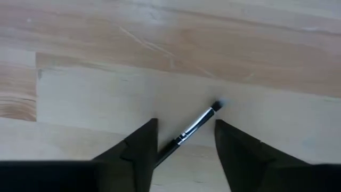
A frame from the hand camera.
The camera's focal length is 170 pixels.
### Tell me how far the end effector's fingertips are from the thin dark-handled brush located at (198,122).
0.8cm

